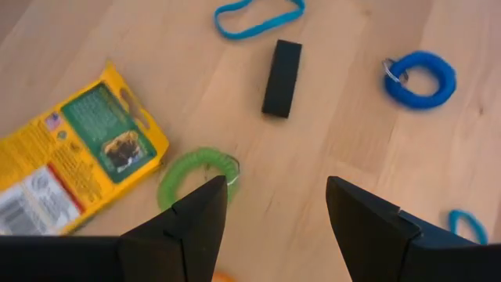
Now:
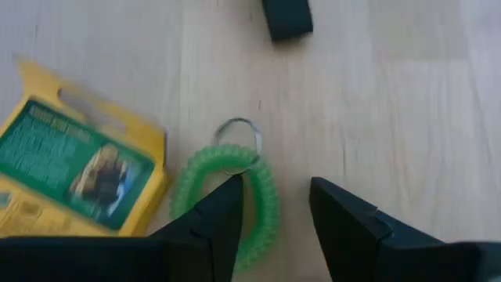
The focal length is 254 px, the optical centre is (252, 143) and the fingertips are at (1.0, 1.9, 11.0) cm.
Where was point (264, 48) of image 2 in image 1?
[256, 114]
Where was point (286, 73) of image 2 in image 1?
[261, 135]
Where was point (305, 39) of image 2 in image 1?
[281, 120]
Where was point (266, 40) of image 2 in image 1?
[259, 109]
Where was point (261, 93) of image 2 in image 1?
[240, 140]
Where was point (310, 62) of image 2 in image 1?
[278, 135]
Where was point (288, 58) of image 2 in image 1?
[266, 126]
